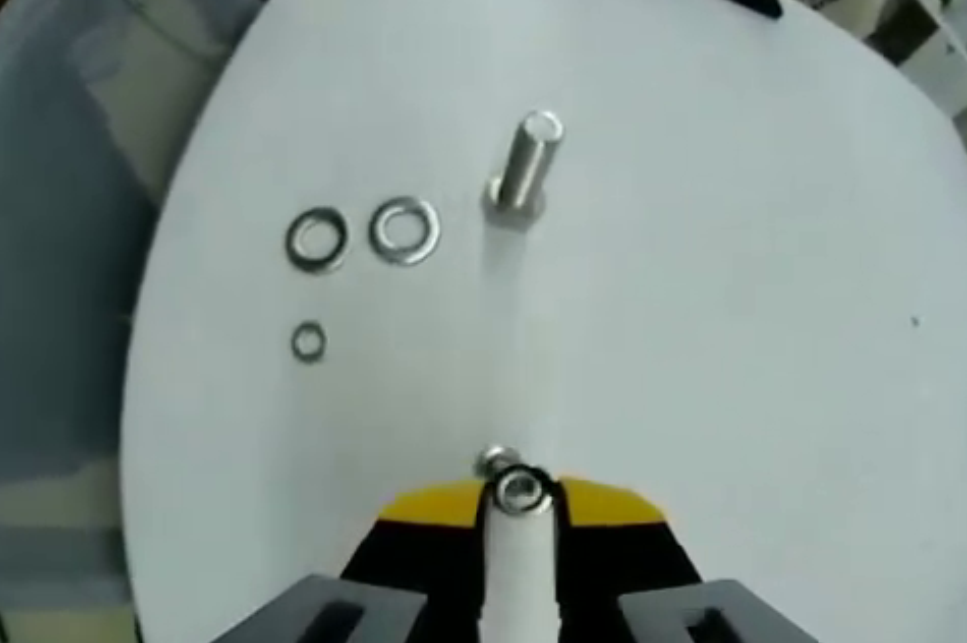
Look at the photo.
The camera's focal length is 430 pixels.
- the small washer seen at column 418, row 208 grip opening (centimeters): 4
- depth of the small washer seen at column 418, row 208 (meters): 0.21
